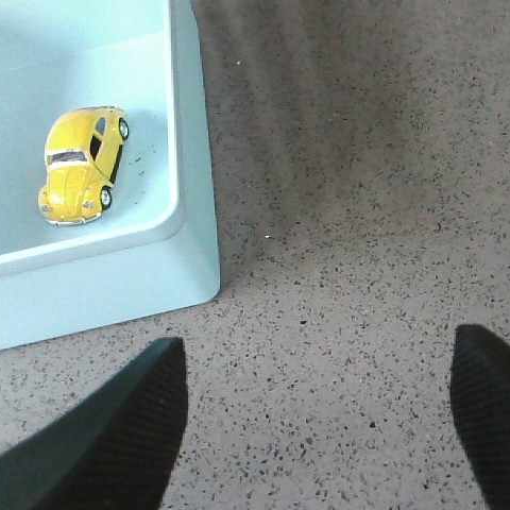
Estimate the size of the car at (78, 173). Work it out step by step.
Actual span ≈ 9.5 cm
Edge pixels: (65, 225), (95, 106)
Span in the image = √((95 - 65)² + (225 - 106)²) = 123 px
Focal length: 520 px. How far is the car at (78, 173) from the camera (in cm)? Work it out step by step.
Depth = focal length × actual span / span in the image = 520 × 9.5 / 123 = 40.2 cm
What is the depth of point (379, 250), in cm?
34.1
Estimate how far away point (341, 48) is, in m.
0.453
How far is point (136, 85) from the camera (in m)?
0.460
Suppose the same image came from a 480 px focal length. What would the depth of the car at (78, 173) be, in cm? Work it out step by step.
Depth = focal length × actual span / span in the image = 480 × 9.5 / 123 = 37.1 cm
